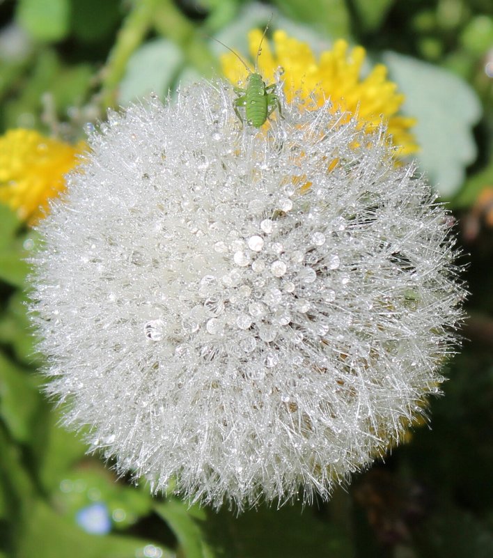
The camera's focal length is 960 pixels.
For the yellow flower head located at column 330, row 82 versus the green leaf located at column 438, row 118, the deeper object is the green leaf.
